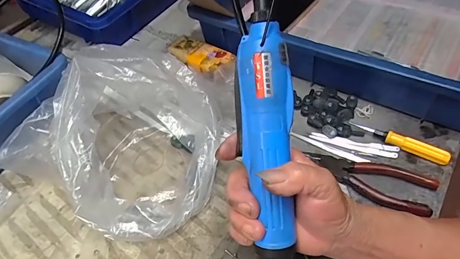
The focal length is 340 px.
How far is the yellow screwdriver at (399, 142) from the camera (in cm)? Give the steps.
Edge pixels: (346, 122), (450, 160)
True size across the line of sight ≈ 13.4 cm
Apparent size = sqrt((450 - 346)^2 + (160 - 122)^2) = 111 px
Depth = focal length * true size / apparent size = 340 * 13.4 / 111 = 41.0 cm
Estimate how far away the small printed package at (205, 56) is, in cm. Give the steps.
Edge pixels: (171, 43), (225, 63)
True size across the line of sight ≈ 9.1 cm
Apparent size = sqrt((225 - 171)^2 + (63 - 43)^2) = 58 px
Depth = focal length * true size / apparent size = 340 * 9.1 / 58 = 53.3 cm
